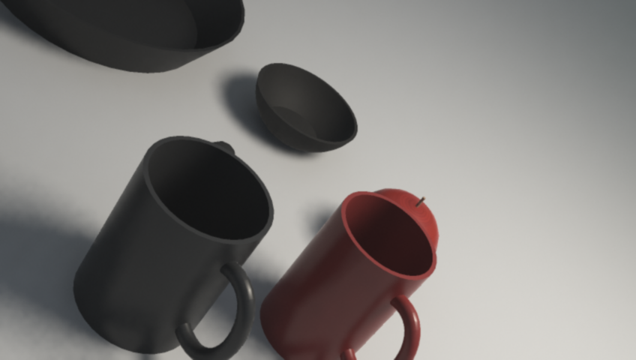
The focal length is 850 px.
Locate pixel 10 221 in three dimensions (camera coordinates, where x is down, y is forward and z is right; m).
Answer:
(0.025, 0.515, -0.186)

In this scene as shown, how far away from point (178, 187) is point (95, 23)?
9.71 inches

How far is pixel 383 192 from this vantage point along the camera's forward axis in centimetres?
64.9

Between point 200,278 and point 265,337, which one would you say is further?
point 265,337

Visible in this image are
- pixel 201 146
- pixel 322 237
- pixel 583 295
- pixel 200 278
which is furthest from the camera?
pixel 583 295

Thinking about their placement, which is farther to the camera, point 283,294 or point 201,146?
point 283,294

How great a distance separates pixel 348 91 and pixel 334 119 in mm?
101

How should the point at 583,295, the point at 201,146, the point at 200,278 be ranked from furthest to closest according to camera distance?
the point at 583,295
the point at 201,146
the point at 200,278

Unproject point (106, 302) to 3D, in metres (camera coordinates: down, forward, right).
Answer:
(0.069, 0.479, -0.119)

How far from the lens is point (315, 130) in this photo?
765 mm

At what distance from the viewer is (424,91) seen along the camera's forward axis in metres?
0.955

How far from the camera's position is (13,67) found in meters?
0.613

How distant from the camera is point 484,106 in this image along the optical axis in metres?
1.015

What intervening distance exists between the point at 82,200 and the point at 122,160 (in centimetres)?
5.7

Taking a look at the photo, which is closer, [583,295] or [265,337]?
[265,337]

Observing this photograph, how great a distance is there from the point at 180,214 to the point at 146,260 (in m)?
0.079

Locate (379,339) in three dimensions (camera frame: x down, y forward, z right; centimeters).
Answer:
(11.6, 62.0, 4.4)

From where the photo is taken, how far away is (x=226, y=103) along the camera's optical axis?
28.63 inches

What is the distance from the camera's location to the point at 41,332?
472 millimetres

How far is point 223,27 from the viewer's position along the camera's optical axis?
0.755 meters

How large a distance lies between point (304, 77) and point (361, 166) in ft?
0.314

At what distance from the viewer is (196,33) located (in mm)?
772

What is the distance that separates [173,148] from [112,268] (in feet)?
0.248
